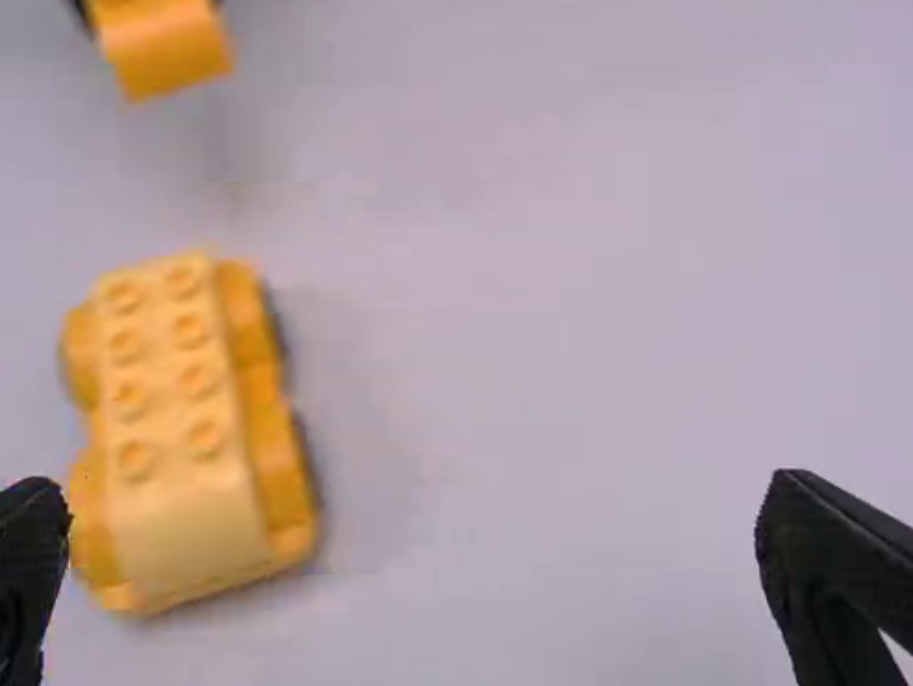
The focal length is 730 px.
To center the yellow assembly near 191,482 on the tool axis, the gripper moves 53 mm to the left and 50 mm down.
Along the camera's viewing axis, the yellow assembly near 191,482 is 169 mm out.
